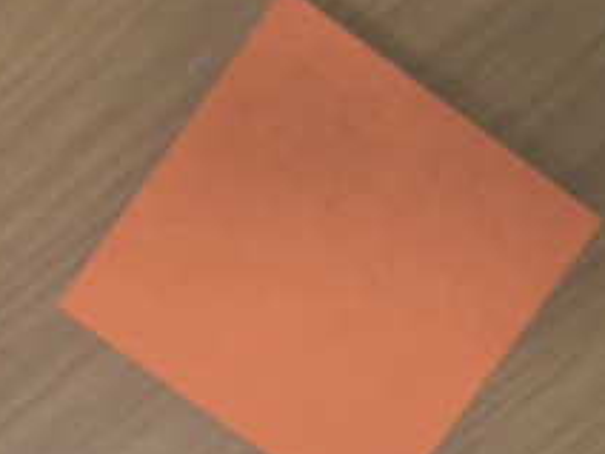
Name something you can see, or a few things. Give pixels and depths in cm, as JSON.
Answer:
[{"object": "tile", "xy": [329, 258], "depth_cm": 21.1}]

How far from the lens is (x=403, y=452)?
21.2 cm

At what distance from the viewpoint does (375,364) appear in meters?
0.211

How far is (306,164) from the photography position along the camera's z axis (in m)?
0.210

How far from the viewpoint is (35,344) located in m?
0.222

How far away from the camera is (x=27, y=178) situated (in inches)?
8.70
